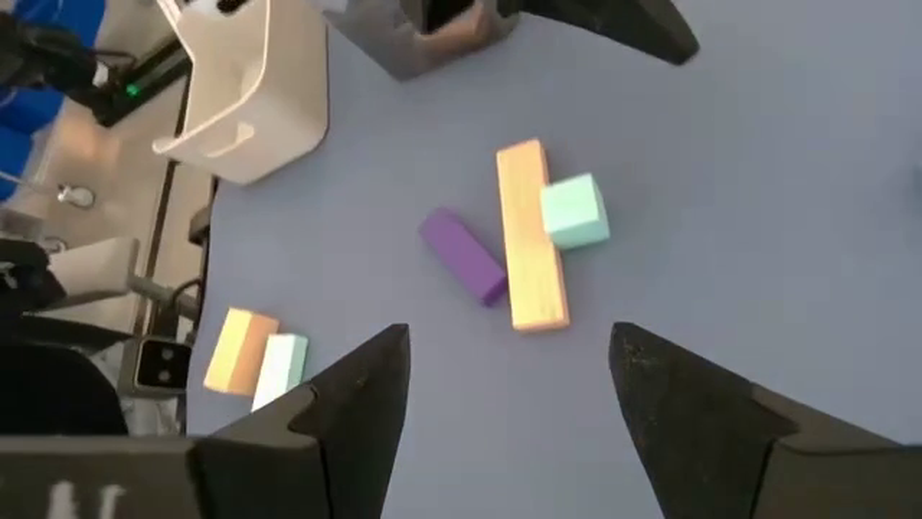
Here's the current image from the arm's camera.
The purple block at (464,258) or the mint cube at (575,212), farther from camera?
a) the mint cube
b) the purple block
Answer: b)
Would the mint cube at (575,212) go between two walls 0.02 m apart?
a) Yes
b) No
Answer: b)
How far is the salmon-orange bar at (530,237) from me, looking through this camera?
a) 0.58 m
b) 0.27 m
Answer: b)
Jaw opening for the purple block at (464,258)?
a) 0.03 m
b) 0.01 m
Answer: a)
